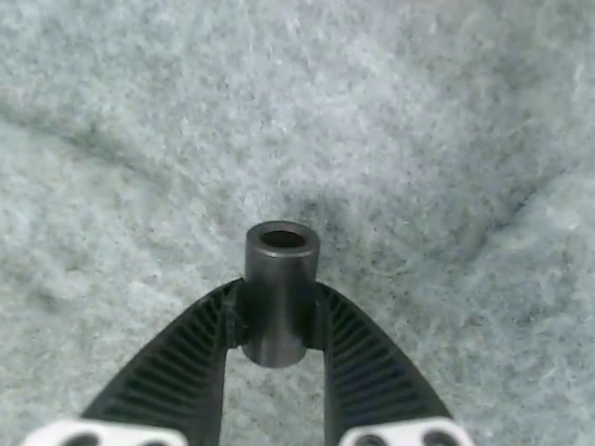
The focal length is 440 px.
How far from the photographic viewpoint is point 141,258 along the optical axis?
0.13 m

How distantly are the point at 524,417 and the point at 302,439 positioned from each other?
0.07m

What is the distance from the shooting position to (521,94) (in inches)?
5.25

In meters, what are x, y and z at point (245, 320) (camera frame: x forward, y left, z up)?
(0.119, 0.014, -0.026)

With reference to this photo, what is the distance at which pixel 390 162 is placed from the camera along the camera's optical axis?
132mm

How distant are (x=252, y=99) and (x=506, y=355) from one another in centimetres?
11.4

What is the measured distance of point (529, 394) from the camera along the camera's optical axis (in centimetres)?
14.6

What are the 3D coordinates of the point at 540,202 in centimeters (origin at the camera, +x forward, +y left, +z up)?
(13.8, -7.6, 0.7)

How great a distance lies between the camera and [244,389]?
0.14 m

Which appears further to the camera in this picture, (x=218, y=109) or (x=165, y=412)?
(x=218, y=109)

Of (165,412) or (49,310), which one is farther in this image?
(49,310)

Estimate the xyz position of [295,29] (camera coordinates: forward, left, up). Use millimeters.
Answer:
(125, 1, 55)

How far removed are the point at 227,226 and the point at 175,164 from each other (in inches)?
0.91

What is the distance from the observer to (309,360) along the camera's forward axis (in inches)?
5.42

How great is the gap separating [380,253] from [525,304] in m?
0.05

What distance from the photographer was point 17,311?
12.7 centimetres

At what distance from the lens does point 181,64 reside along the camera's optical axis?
0.12 meters

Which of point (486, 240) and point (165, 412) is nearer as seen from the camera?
point (165, 412)

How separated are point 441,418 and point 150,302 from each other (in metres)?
0.09

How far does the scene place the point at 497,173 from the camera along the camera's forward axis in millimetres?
136

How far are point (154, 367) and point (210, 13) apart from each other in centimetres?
9.4
